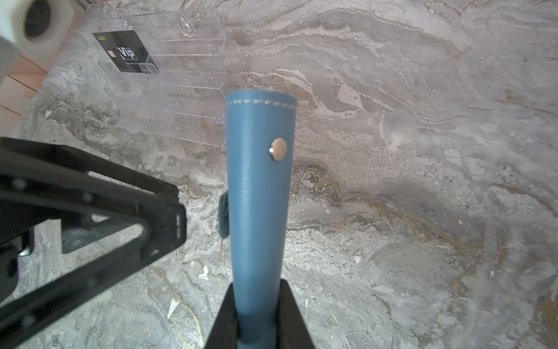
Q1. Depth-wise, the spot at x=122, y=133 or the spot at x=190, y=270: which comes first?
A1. The spot at x=190, y=270

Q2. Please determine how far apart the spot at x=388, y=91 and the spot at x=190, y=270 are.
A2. 28.4 centimeters

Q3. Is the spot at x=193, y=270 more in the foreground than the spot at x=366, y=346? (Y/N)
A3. N

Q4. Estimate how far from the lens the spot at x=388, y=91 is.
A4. 24.5 centimeters

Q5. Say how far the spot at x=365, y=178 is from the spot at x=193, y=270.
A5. 20.4 centimeters

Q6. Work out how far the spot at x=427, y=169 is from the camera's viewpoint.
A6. 21.4 centimeters

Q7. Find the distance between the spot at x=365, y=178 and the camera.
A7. 22.3 centimeters

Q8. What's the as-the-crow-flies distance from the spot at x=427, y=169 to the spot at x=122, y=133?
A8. 41.2 centimeters

